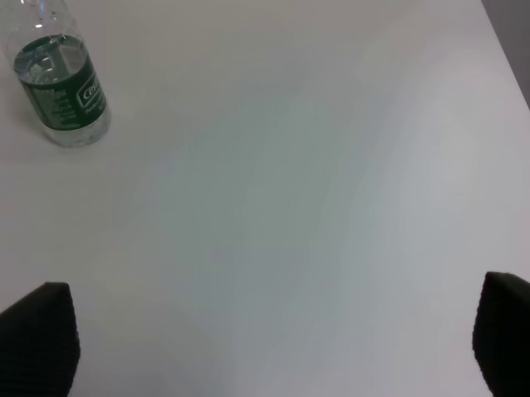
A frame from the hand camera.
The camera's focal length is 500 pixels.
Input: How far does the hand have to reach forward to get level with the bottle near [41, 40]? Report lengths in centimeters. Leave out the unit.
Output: 28.8
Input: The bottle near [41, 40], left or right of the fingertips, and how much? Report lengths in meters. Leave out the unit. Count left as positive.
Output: 0.165
